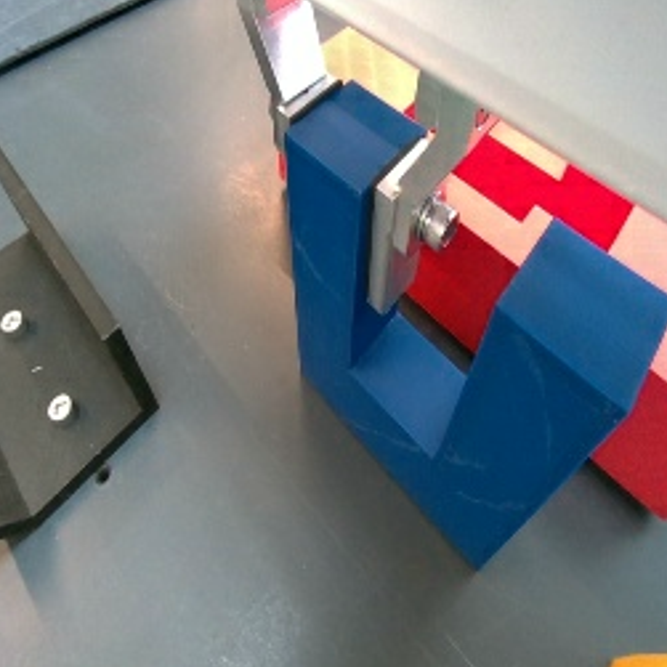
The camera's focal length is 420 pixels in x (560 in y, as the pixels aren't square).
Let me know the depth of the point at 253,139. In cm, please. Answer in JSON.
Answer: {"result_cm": 28.0}
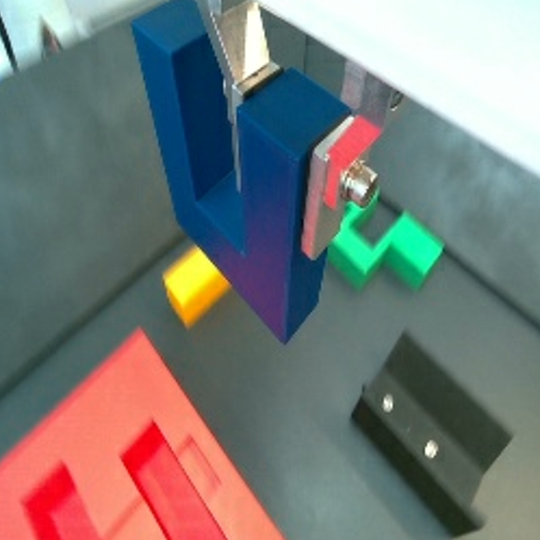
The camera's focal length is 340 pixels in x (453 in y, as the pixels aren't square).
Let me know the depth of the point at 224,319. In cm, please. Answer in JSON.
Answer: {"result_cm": 40.6}
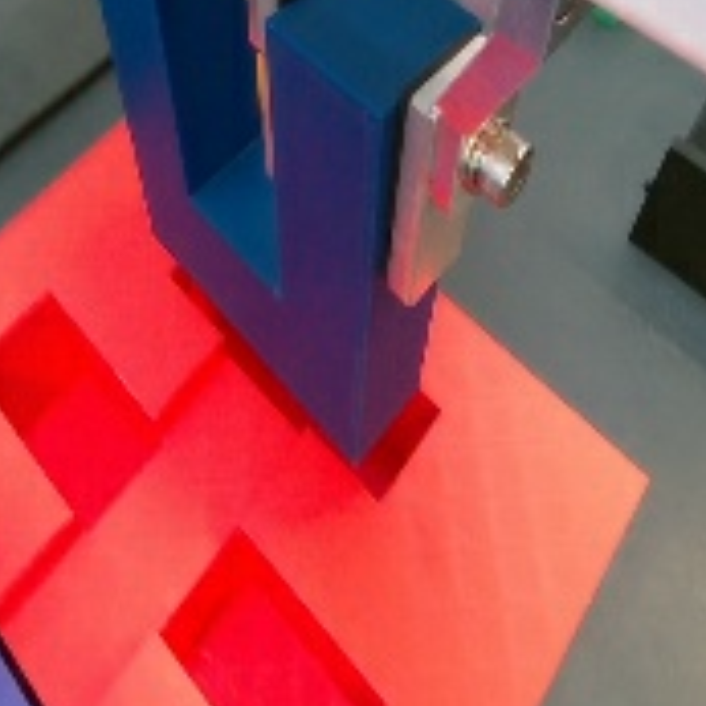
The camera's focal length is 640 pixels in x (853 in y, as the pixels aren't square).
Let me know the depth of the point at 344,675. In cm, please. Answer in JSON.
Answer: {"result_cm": 20.8}
